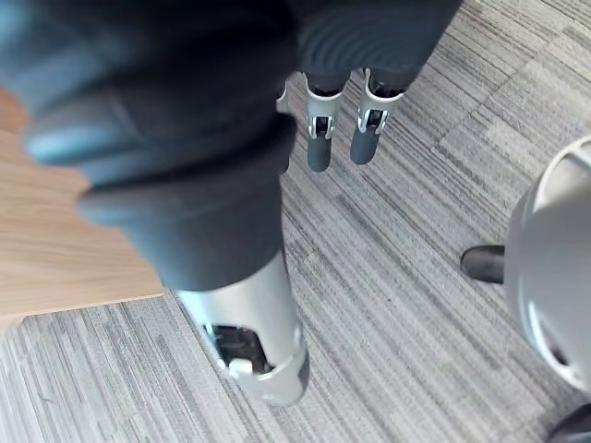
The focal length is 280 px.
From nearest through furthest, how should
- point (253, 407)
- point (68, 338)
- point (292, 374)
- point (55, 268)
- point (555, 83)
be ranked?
point (292, 374) → point (555, 83) → point (55, 268) → point (253, 407) → point (68, 338)

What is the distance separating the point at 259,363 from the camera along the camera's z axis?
77mm

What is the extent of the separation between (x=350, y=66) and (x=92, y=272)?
2.358ft

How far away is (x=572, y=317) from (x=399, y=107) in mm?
514

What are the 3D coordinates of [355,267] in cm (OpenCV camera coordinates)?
(14.6, 7.6, 59.6)

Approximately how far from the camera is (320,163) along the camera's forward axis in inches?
8.13

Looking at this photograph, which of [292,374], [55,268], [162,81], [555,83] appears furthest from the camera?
[55,268]

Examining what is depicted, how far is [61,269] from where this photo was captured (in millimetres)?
571

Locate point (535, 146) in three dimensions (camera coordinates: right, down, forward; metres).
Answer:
(0.425, -0.145, 0.477)

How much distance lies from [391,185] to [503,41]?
0.317m

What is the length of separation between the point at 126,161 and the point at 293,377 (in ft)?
0.269

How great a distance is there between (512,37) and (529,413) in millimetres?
651

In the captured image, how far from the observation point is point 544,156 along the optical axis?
0.470 m

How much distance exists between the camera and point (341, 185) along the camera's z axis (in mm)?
621

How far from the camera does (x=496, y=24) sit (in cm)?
51.4

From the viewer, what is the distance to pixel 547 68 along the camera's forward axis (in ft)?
1.562

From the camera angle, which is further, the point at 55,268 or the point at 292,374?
the point at 55,268

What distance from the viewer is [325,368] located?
0.607 m

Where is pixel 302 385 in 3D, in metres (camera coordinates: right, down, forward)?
(0.006, 0.057, 0.105)

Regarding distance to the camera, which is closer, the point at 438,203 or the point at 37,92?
the point at 37,92

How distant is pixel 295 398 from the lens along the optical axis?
108 mm

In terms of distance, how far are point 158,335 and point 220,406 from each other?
27.2 cm
